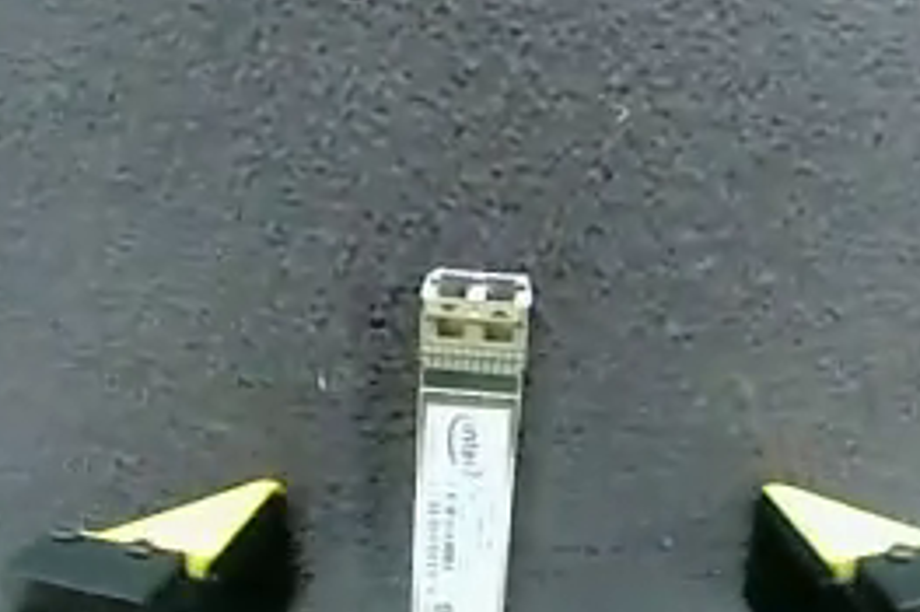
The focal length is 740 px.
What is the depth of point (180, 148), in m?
0.10
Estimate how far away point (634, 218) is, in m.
0.10
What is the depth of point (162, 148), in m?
0.10
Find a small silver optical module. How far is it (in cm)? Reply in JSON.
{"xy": [466, 463], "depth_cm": 9.4}
